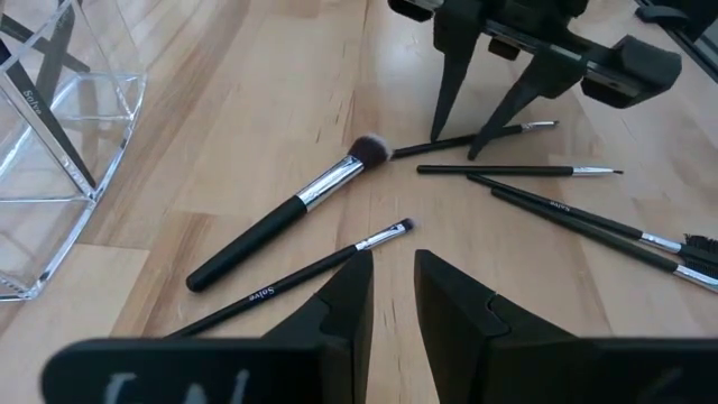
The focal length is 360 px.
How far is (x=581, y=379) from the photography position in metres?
0.04

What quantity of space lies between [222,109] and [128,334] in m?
0.16

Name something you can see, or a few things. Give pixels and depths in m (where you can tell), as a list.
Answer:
- clear container (56, 146)
- thin brush handle (469, 138): 0.250 m
- silver ferrule (332, 181): 0.208 m

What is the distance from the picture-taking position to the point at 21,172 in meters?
0.20

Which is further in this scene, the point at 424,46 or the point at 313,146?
the point at 424,46

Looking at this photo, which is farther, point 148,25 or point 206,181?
point 148,25

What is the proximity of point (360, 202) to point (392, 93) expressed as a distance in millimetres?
114

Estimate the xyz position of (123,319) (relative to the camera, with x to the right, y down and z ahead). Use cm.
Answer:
(-10.5, 5.0, 15.8)

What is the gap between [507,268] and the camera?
0.626 feet

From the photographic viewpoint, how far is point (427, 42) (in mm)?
339

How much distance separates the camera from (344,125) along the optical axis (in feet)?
0.83

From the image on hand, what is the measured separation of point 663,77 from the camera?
18.6cm

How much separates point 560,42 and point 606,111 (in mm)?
124

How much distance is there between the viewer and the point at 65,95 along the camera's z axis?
0.808ft

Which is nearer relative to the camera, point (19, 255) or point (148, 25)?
point (19, 255)

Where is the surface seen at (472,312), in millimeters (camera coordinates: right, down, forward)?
(20, 20, 67)

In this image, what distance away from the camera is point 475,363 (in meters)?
0.06

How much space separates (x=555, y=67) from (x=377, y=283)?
6.12 inches
